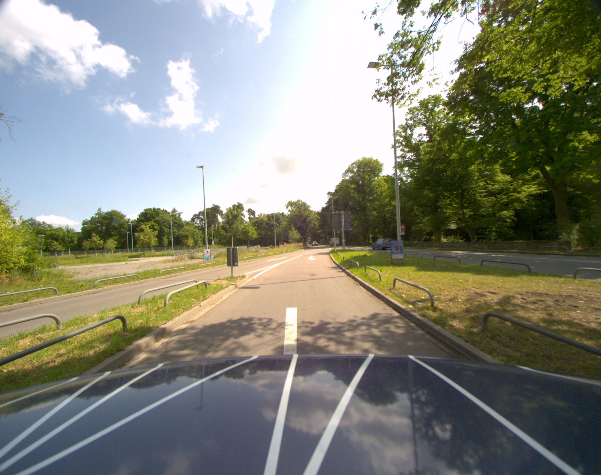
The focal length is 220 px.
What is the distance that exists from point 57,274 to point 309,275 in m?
15.7

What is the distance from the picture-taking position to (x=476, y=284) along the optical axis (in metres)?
6.68

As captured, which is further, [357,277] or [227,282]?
[357,277]

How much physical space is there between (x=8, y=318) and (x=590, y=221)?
29332mm

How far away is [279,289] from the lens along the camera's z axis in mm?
7795

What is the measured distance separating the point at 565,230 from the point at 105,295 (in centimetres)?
2900

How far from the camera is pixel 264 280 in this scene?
9.70 metres

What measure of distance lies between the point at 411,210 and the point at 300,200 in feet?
143

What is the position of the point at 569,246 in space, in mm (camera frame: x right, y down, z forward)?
(18731, 650, 15994)

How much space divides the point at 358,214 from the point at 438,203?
74.4 ft

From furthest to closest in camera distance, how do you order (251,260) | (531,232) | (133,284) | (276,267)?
(531,232)
(251,260)
(276,267)
(133,284)

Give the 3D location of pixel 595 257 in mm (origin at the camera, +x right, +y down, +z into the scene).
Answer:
(16885, 1142, 13183)

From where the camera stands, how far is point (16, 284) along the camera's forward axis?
1026 centimetres

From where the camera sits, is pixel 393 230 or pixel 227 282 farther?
pixel 393 230

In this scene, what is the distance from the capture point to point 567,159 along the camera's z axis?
15143 mm

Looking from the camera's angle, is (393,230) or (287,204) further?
(287,204)

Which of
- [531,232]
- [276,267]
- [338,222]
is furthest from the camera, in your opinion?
[531,232]

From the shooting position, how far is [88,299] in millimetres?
7932

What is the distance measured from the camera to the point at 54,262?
14255mm

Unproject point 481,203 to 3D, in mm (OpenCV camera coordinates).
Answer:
(18923, -3533, 23989)

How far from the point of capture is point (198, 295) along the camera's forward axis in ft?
21.3

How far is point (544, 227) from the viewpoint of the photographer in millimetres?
30510

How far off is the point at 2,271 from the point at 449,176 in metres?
34.9
